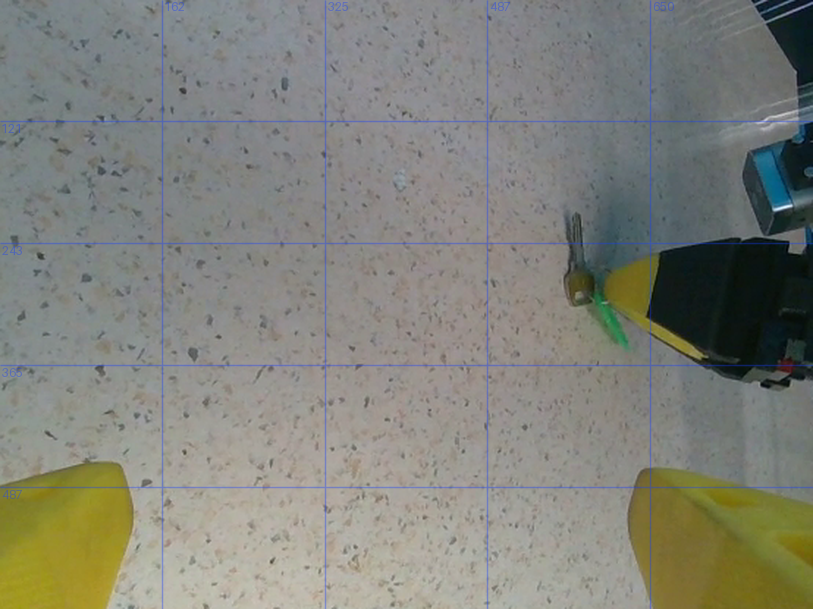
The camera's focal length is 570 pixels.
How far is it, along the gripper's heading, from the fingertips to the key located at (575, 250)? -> 0.241 m along the approach axis.
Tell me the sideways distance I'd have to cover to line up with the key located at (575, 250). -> 0.115 m to the right to line up with the key located at (575, 250).
